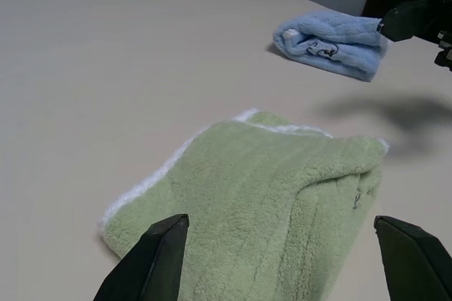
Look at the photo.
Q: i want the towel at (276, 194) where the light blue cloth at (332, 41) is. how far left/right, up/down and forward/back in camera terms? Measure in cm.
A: right: 9.8 cm, up: 21.0 cm and forward: 26.2 cm
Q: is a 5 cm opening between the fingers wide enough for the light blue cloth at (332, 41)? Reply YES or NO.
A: NO
